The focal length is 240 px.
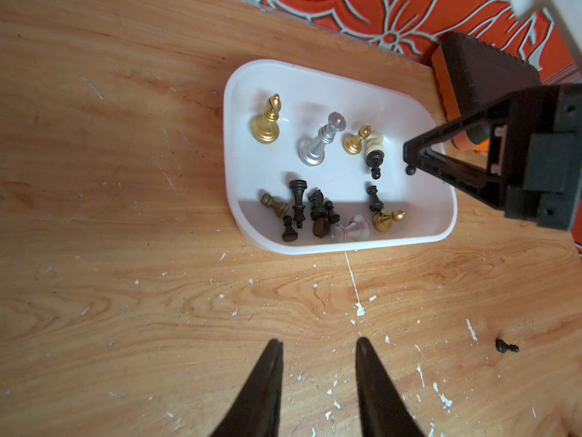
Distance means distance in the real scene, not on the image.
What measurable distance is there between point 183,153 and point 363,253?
21.1 cm

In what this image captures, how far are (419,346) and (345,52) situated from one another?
14.98 inches

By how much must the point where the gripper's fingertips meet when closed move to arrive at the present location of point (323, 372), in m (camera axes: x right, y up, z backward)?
(0.020, -0.087, -0.136)

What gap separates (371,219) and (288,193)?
10.7 centimetres

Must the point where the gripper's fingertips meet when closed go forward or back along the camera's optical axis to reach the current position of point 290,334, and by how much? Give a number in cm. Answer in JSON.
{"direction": "forward", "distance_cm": 13.6}

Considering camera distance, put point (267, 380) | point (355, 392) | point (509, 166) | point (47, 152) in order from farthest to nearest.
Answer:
1. point (355, 392)
2. point (47, 152)
3. point (509, 166)
4. point (267, 380)

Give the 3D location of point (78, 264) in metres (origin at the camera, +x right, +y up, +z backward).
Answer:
(-0.154, -0.031, -0.199)

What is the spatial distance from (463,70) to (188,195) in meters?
0.442

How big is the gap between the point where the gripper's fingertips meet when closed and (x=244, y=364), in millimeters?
145

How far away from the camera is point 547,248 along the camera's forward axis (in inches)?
15.91

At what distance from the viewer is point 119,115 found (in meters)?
0.232

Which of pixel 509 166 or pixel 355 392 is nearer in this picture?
pixel 509 166

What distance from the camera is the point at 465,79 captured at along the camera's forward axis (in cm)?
35.9

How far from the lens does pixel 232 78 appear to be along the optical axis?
0.655 feet

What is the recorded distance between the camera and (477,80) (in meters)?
0.358

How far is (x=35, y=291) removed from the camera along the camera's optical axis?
189mm

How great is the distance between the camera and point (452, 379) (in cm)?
27.4

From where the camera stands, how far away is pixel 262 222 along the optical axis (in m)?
0.245

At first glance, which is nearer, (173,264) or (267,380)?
(267,380)

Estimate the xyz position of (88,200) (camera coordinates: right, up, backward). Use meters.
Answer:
(-0.156, 0.014, -0.211)

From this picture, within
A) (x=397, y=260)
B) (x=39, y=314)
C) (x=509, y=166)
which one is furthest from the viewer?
(x=397, y=260)

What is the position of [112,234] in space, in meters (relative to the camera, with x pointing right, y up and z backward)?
(-0.138, -0.012, -0.210)

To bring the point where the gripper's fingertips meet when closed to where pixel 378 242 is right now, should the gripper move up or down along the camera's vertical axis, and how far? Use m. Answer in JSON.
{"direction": "up", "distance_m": 0.028}

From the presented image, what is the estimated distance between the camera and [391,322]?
26.7 centimetres

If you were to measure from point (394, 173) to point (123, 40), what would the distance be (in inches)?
12.78

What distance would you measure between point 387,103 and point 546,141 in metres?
0.197

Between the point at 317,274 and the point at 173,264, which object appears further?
the point at 317,274
